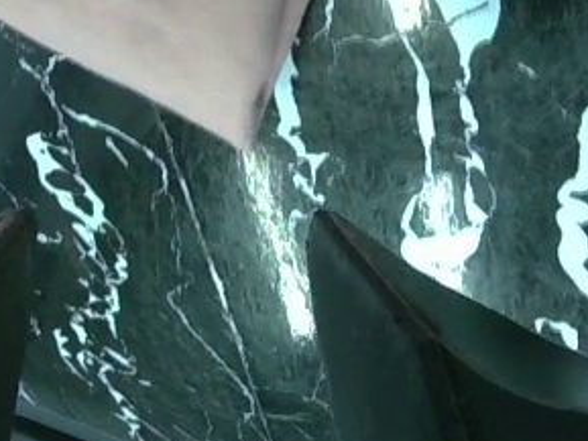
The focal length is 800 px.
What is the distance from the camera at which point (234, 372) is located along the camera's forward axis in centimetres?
31.1

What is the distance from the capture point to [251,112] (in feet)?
0.588

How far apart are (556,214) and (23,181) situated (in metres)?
0.181

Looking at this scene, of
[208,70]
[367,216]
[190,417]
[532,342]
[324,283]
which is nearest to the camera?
[532,342]

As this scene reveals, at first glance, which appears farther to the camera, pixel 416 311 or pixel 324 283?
pixel 324 283

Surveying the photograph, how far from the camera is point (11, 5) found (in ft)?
0.590

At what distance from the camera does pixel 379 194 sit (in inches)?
8.32

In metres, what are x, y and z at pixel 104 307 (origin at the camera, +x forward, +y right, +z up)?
(0.321, -0.076, -0.035)

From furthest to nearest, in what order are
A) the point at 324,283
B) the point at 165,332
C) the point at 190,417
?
the point at 190,417
the point at 165,332
the point at 324,283

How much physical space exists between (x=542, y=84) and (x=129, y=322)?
202 millimetres

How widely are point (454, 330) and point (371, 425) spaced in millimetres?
26

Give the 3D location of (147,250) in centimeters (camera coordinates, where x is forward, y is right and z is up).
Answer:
(27.7, -5.1, -1.1)

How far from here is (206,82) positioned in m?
0.174

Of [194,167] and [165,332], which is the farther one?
[165,332]

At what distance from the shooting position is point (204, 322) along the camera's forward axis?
29.4 centimetres

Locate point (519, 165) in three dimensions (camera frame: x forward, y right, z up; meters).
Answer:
(0.187, 0.050, 0.013)

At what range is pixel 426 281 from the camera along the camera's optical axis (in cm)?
11.3

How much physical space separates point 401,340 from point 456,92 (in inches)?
3.75

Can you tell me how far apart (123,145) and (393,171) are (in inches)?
3.41

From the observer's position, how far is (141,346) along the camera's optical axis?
12.99 inches

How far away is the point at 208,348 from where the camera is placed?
0.307 metres

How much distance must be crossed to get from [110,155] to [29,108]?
0.032 metres

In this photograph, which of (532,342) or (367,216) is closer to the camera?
(532,342)
